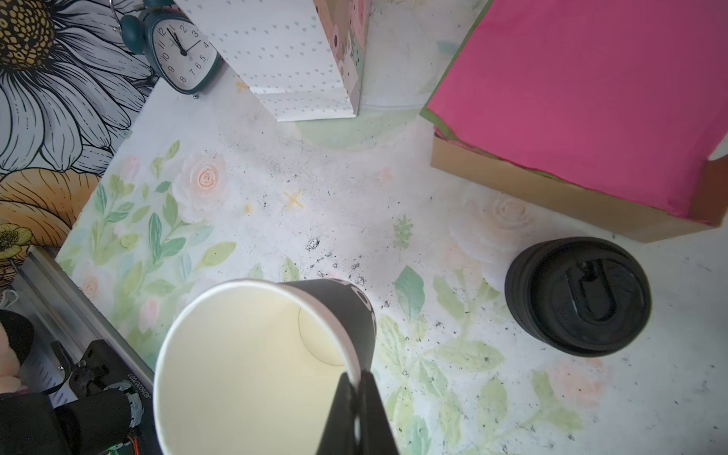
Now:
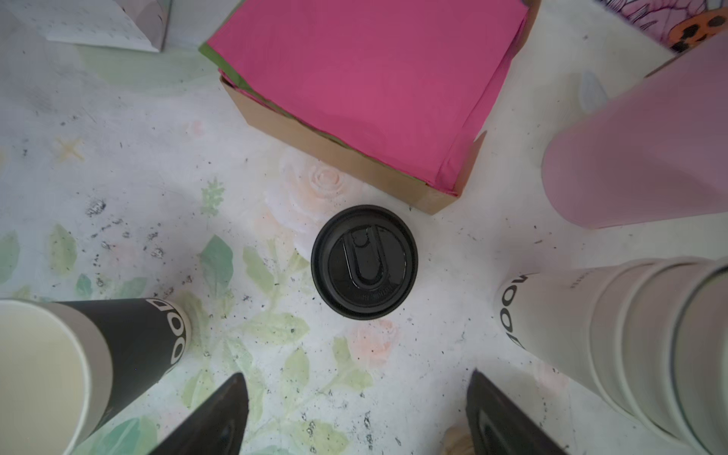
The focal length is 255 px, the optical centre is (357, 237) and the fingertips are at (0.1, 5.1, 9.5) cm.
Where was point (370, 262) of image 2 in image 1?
[600, 297]
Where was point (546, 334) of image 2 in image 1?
out of view
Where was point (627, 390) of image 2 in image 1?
out of view
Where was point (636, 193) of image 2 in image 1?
out of view
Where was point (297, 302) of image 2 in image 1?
[489, 331]
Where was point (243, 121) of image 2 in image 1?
[427, 164]
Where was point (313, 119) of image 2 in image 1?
[520, 159]
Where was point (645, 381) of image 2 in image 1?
out of view
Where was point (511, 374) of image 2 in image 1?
out of view
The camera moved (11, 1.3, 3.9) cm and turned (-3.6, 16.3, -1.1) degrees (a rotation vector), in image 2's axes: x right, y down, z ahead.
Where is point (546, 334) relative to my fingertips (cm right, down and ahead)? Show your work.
In image 1: out of view, so can't triangulate
Estimated depth: about 17.7 cm
Right of the camera: about 13.2 cm
Down from the camera: about 6.3 cm
Offset = (right, down, depth) - fingertips = (13.2, 6.3, 17.7) - (0.1, 5.1, 9.5) = (13.1, 1.2, 8.2) cm
Between the fingers? no
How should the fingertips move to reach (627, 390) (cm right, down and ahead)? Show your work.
In image 1: out of view, so can't triangulate
Estimated depth: about 12.5 cm
Right of the camera: about 13.3 cm
Down from the camera: about 7.0 cm
Offset = (right, down, depth) - fingertips = (13.3, 7.0, 12.5) - (0.1, 5.1, 9.5) = (13.2, 1.9, 3.0) cm
Between the fingers? no
